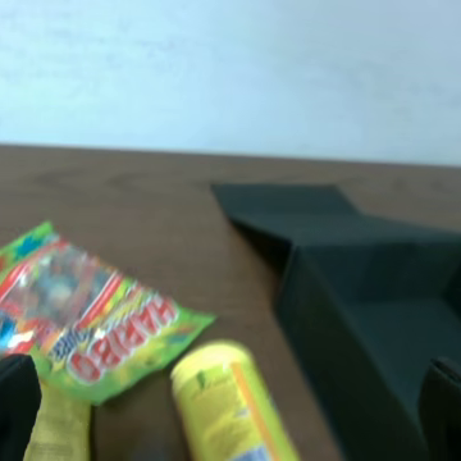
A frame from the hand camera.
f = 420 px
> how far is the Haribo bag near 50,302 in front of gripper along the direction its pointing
19.1cm
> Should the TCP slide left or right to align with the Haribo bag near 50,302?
left
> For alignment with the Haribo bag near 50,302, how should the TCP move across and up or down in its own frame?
left by 13.5cm, down by 11.7cm
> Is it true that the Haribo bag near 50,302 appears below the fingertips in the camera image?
no
